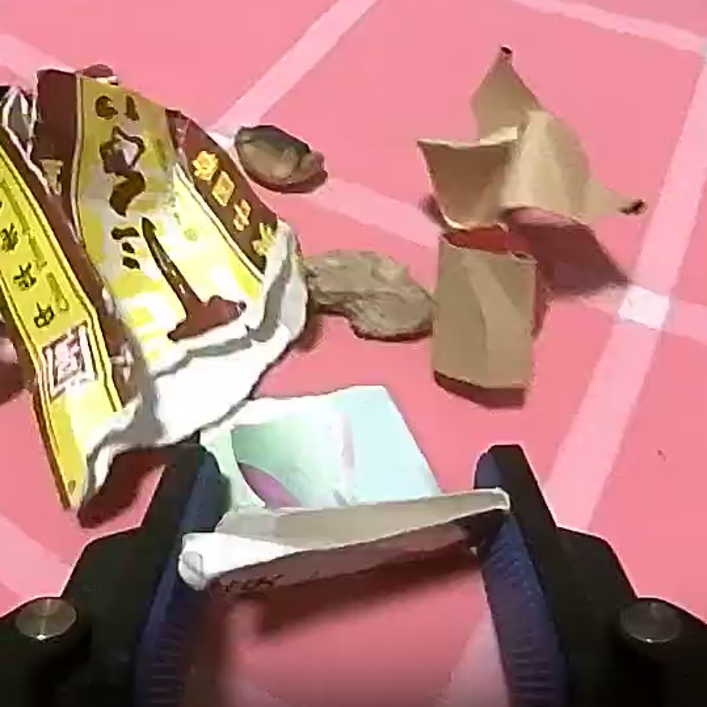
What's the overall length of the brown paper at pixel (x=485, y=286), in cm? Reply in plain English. 2.3 cm, roughly.
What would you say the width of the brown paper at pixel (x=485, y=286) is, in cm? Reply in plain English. I'd estimate 1.6 cm.
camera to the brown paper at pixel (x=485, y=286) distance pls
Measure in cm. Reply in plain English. Looks like 12.8 cm.
